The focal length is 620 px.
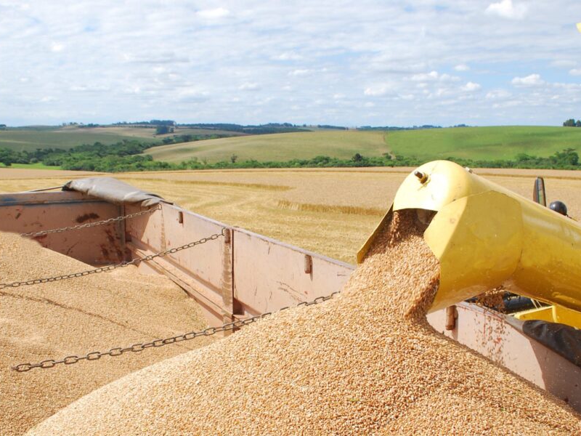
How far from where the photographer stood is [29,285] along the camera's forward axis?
4.50 meters

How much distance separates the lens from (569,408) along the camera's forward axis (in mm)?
2102

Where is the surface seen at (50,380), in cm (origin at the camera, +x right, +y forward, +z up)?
(-120, 311, -81)

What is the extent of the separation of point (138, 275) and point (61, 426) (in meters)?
3.28

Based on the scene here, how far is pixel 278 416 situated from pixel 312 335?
334mm

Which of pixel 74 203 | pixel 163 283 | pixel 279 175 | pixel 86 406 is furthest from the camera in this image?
pixel 279 175

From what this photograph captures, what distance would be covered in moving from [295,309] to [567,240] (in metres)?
1.13

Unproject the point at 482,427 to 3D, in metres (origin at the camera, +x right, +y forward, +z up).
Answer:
(0.59, 1.90, -0.65)

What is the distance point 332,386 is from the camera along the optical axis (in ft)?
6.59

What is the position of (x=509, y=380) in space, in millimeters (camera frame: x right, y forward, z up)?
(756, 2122, -560)

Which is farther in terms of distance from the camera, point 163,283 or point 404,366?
point 163,283

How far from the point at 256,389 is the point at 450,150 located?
48.0 m

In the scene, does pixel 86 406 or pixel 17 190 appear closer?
pixel 86 406

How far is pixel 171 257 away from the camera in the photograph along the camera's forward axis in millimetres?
5423

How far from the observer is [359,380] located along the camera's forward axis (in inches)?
79.0

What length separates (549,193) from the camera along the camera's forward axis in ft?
51.9

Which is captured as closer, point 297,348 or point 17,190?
point 297,348

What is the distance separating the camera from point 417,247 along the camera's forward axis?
203 cm

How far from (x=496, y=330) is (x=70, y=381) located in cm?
211

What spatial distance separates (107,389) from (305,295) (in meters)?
1.21

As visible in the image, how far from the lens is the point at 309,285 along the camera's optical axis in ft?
11.1

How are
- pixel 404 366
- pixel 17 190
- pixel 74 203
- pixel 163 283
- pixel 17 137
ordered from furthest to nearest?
pixel 17 137, pixel 17 190, pixel 74 203, pixel 163 283, pixel 404 366

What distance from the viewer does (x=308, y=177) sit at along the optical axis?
22837 millimetres
